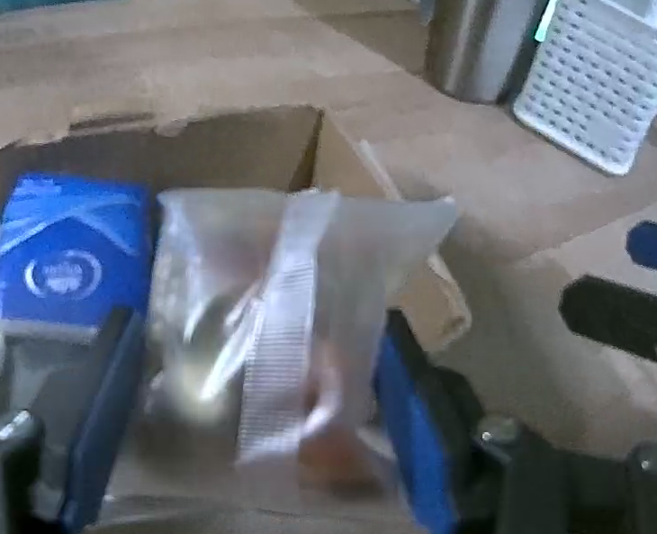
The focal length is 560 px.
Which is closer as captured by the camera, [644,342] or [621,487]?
[621,487]

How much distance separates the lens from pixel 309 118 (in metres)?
0.237

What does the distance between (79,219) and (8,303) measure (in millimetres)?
44

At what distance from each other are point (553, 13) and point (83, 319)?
34.2 centimetres

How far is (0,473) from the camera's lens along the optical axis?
2.48 inches

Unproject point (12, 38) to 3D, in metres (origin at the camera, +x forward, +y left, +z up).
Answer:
(0.346, 0.241, 0.171)

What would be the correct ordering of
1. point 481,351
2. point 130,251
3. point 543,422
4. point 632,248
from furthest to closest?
point 481,351
point 543,422
point 632,248
point 130,251

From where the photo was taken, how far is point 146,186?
221mm

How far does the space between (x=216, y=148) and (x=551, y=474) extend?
0.191 m

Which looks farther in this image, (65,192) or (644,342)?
(65,192)

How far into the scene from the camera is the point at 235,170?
239 mm

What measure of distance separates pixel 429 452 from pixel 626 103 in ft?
1.070

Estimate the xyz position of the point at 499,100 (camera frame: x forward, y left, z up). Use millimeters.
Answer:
(388, -131, 120)

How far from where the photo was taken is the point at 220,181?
24.0 centimetres

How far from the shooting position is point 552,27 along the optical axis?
1.053 ft

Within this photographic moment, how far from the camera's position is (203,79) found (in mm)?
351

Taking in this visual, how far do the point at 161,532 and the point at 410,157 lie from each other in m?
0.253

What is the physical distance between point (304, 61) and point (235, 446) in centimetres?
33.9

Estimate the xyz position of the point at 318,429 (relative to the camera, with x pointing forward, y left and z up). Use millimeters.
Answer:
(104, 1, -32)

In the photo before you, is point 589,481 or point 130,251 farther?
point 130,251

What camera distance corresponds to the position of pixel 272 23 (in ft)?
1.365

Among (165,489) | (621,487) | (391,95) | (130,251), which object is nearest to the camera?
(621,487)

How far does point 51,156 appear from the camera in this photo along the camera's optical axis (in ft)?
0.635
